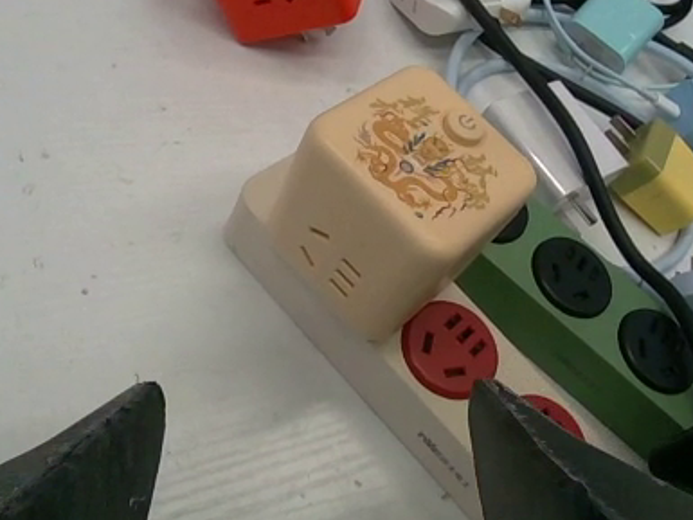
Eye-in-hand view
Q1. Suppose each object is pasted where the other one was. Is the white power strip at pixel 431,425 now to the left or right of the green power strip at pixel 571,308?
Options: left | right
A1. right

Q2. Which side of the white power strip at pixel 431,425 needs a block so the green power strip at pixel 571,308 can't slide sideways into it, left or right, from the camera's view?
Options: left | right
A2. right

